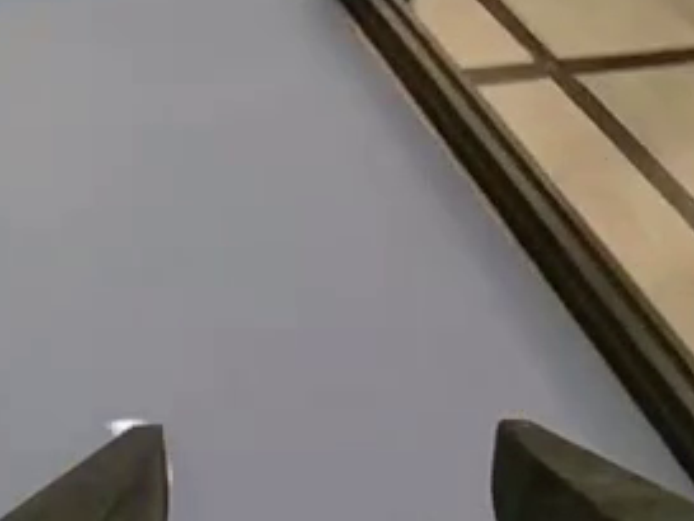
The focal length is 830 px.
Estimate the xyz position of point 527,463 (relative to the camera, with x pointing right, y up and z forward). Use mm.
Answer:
(21, -24, 97)

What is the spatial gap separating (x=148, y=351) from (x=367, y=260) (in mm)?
102

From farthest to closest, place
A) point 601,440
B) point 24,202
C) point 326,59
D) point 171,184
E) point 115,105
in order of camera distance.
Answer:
point 326,59
point 115,105
point 171,184
point 24,202
point 601,440

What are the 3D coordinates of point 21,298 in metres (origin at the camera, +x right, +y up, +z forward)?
(-0.120, -0.014, 0.292)

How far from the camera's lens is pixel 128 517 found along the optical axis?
0.079 meters

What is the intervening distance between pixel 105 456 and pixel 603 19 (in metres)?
2.568

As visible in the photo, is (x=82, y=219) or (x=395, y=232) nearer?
(x=82, y=219)

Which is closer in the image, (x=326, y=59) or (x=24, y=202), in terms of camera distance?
(x=24, y=202)

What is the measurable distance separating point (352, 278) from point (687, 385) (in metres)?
0.130

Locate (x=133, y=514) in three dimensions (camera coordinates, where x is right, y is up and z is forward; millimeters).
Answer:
(-22, -26, 80)

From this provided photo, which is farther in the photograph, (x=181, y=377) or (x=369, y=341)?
(x=369, y=341)

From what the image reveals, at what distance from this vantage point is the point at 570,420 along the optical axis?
0.309 metres

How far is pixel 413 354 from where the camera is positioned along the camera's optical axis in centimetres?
31.4

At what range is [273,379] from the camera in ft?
0.957

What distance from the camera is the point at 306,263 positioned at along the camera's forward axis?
336 millimetres

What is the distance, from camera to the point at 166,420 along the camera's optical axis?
0.886 ft

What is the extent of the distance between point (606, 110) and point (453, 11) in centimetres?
51.0

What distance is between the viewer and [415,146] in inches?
15.96

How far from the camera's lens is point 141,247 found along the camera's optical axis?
1.059 feet

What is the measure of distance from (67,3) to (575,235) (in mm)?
283

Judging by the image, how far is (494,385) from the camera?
0.312 metres

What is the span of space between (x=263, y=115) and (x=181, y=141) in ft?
0.148

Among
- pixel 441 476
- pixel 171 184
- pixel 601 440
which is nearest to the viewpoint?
pixel 441 476
